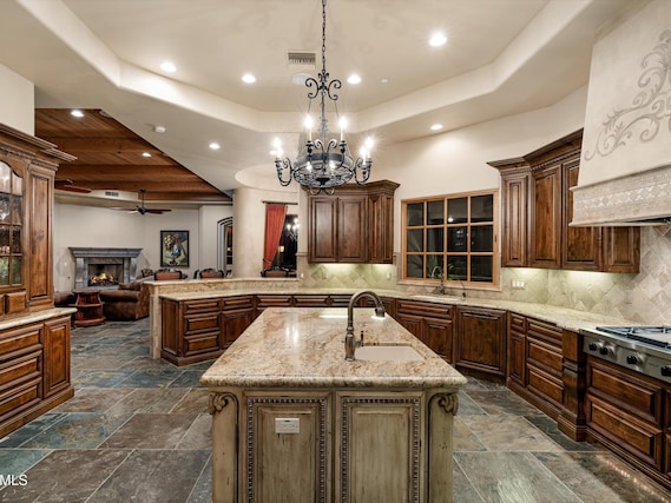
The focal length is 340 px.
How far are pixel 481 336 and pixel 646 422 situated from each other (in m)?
1.73

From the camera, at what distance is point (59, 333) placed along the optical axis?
3.11 meters

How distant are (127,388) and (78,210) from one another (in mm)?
8644

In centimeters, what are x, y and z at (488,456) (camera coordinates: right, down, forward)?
(111, 149, 249)

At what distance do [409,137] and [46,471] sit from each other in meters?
5.14

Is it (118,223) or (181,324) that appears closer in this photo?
(181,324)

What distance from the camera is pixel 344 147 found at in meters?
2.54

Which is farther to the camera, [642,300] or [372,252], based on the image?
[372,252]

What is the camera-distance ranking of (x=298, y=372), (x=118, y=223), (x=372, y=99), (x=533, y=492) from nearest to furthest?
(x=298, y=372) → (x=533, y=492) → (x=372, y=99) → (x=118, y=223)

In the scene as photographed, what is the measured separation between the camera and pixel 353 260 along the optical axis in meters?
5.24

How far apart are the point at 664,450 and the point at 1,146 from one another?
5197 mm

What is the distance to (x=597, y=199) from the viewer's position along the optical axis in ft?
8.11

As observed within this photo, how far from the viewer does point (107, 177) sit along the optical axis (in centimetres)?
711

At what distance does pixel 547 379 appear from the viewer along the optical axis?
3.16 m

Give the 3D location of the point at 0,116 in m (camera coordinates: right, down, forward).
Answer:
(-2.87, -1.16, 2.74)

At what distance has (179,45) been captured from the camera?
118 inches

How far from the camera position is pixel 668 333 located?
2.50 meters

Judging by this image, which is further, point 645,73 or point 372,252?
point 372,252

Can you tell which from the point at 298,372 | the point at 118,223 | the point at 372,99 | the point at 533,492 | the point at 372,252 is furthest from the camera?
the point at 118,223

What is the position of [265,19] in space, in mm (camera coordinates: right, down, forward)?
(-575, -1904, 2727)

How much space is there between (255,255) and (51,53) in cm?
587

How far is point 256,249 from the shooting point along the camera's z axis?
8200 mm

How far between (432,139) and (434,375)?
13.2 feet
